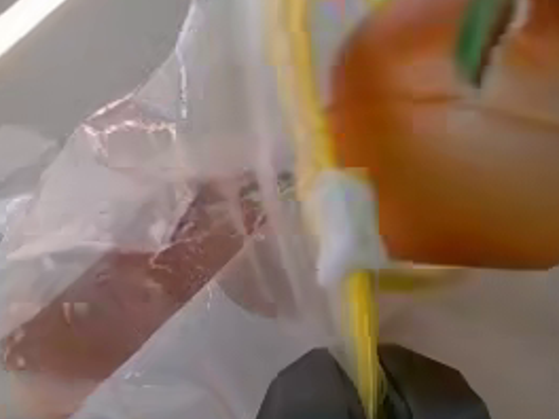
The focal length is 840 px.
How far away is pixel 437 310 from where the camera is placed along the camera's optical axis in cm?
18.0

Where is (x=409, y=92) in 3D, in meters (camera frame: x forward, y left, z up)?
(0.099, -0.015, 0.013)

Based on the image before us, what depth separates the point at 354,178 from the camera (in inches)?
3.87

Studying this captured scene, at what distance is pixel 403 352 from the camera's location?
0.092m

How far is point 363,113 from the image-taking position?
10.2 centimetres

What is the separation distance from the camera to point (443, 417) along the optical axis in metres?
0.075

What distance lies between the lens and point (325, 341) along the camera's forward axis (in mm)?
95

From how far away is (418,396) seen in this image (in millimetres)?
79

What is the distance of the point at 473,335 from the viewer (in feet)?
0.574

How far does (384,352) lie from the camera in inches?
3.66
